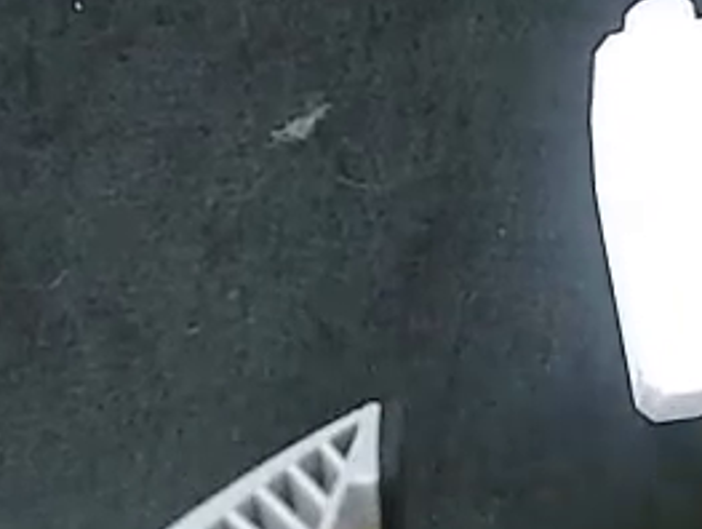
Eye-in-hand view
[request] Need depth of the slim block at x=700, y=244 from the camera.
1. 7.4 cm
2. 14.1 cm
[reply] 2. 14.1 cm
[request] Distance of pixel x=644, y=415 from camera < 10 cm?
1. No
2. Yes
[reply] 1. No
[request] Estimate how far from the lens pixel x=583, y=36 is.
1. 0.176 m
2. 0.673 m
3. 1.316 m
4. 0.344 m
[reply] 1. 0.176 m
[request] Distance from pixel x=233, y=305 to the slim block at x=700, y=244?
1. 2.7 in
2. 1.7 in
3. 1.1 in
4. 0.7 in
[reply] 1. 2.7 in
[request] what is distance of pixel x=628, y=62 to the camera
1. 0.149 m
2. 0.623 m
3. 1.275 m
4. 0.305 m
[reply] 1. 0.149 m
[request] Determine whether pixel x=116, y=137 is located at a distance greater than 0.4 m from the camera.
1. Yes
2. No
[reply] 2. No
